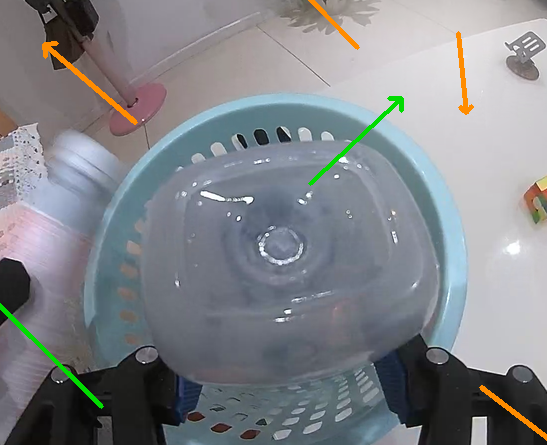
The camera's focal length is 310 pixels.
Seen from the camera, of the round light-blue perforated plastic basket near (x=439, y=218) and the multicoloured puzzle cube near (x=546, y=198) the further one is the multicoloured puzzle cube.
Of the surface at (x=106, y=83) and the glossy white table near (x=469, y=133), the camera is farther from the surface at (x=106, y=83).
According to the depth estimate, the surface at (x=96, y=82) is 142 centimeters from the camera.
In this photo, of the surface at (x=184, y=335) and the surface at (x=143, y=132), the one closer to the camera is the surface at (x=184, y=335).
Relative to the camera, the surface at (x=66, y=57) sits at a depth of 97 centimeters.
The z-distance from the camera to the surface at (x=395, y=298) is 7 centimeters.
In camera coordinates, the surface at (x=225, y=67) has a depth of 142 centimeters.
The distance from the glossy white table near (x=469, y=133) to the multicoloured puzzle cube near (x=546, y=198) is 19 centimeters.
